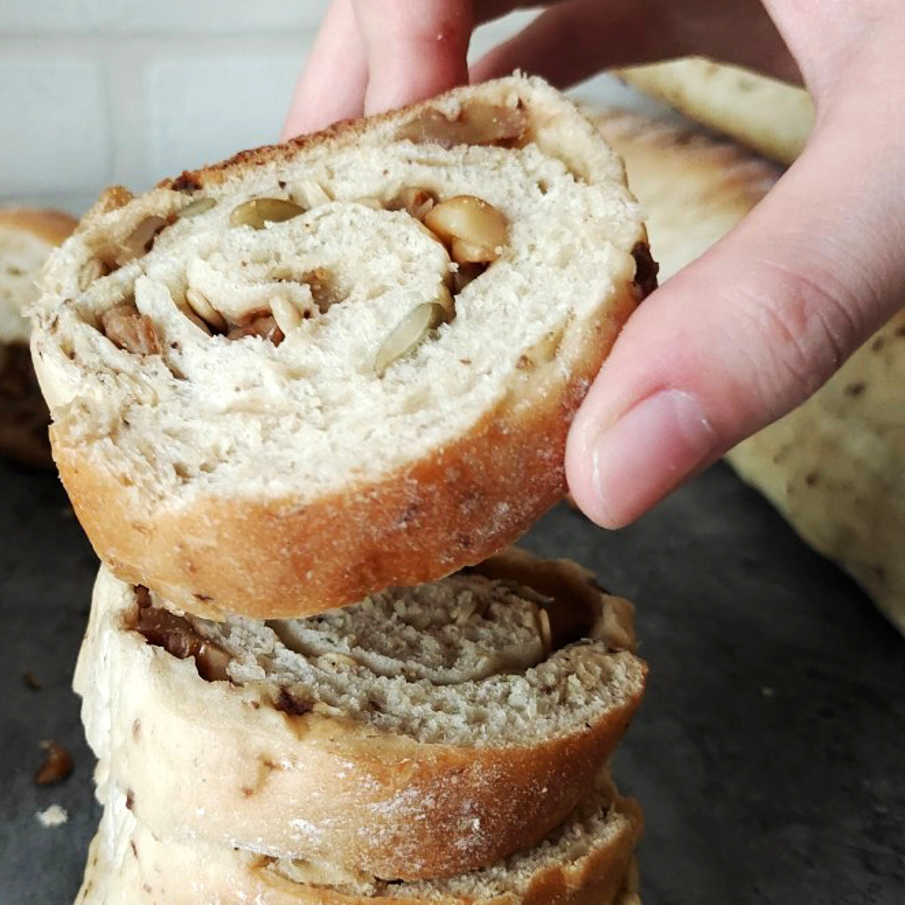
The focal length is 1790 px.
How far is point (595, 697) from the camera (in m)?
0.231
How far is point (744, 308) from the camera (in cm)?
19.2
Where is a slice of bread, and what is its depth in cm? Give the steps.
Pixel: (341, 350)
Opposite edges: (73, 498), (625, 192)
Size in the image = √((625 - 73)² + (498 - 192)²) = 631 px
Actual size ≈ 7.7 cm
Distance from the camera = focal length · actual size / size in the image = 1790 · 7.7 / 631 = 21.8 cm
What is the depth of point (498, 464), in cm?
20.8
